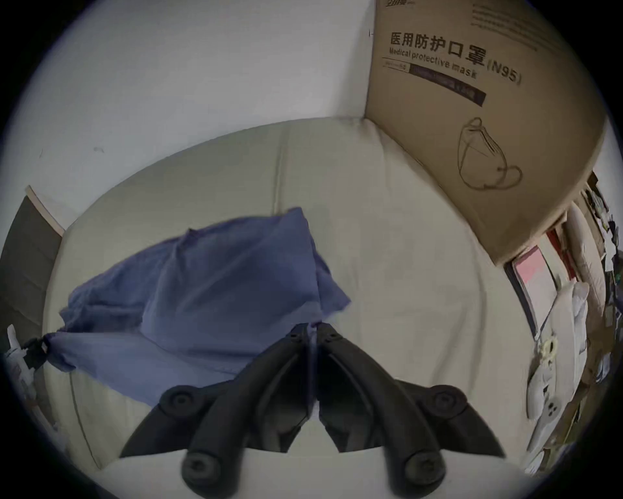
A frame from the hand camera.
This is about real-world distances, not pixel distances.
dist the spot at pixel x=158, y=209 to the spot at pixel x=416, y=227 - 18 inches
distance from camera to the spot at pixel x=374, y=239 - 9 inches
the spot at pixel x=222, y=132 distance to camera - 17 inches
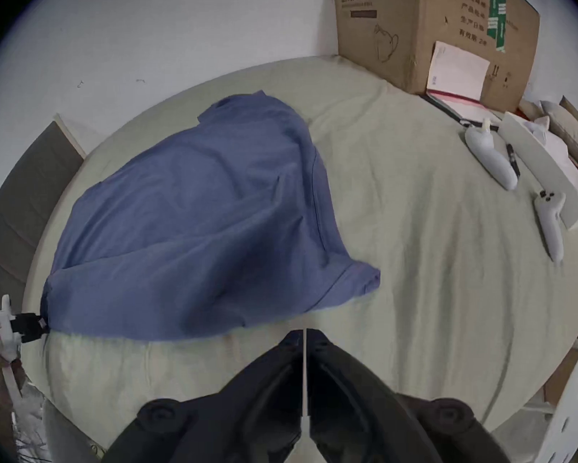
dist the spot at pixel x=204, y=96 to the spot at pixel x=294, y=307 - 27 inches
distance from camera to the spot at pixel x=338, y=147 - 10 inches
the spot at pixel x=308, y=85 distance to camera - 17 inches
